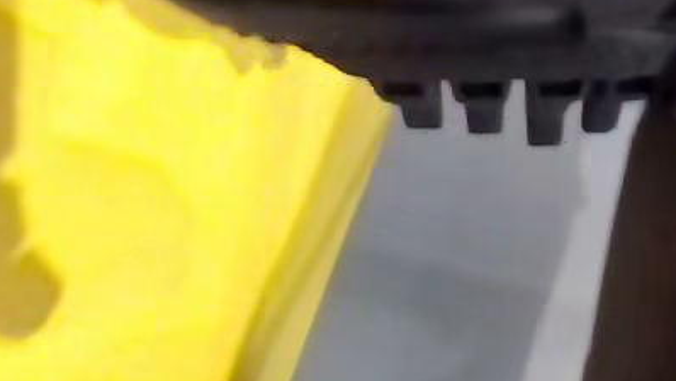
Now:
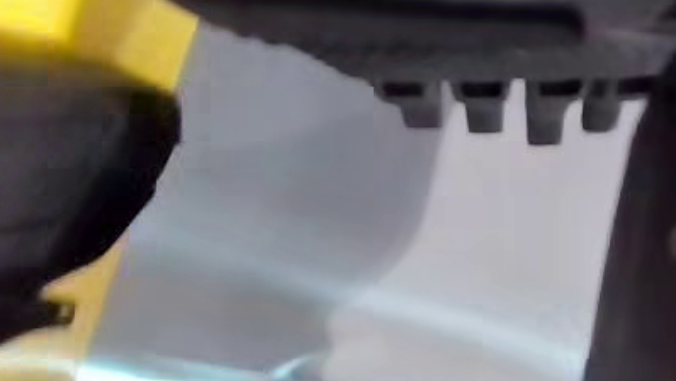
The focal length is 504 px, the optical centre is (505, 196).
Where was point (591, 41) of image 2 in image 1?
on the gripper
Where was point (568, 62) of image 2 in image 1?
on the gripper
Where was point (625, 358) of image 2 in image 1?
on the gripper
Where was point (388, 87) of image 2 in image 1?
on the gripper
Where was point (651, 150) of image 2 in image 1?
on the gripper
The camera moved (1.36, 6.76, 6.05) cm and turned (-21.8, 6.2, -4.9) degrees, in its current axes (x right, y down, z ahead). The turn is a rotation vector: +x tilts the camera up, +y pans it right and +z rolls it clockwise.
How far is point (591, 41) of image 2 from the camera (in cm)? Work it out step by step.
Same point in image 1: it moves with the camera, so can't triangulate
Depth ≈ 5.8 cm
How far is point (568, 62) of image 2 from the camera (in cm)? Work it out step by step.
Same point in image 1: it moves with the camera, so can't triangulate
Depth ≈ 6.7 cm
